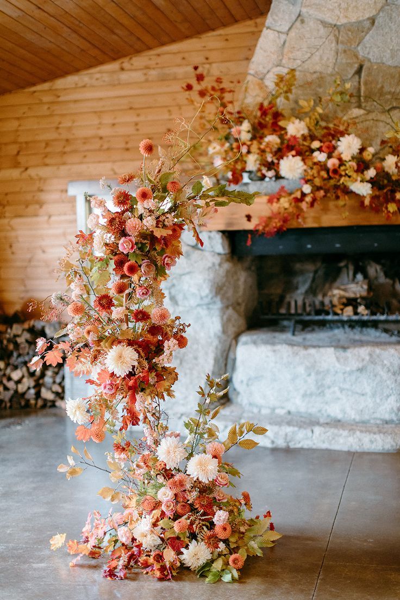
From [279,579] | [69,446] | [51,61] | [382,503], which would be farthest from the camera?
[51,61]

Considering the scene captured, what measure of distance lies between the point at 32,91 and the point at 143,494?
4385 mm

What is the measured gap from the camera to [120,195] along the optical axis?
2.32 meters

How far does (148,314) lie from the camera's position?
237 centimetres

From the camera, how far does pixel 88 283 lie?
95.2 inches

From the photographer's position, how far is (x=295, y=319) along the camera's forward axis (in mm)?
4625

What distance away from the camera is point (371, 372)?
4051mm

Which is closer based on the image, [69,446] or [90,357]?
[90,357]

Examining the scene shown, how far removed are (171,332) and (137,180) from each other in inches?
22.6

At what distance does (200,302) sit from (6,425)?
1.79 metres

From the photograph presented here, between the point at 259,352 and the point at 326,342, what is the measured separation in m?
0.46

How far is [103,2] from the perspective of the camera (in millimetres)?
4422

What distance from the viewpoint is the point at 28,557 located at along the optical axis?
2.54m

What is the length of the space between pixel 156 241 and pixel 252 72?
2.56 meters

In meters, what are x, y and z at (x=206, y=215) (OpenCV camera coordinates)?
(0.03, -0.31, 2.40)

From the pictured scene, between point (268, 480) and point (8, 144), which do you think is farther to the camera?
point (8, 144)

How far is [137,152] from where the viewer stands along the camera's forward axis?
544 cm

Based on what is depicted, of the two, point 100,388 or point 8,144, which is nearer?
point 100,388

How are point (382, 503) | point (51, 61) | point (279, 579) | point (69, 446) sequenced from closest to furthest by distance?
1. point (279, 579)
2. point (382, 503)
3. point (69, 446)
4. point (51, 61)

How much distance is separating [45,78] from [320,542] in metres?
4.60

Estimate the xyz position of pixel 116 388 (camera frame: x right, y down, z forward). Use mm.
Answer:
(-296, 314, 2291)

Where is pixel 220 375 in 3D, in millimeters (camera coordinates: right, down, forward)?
(141, 522, 4469)

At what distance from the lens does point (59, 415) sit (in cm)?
517
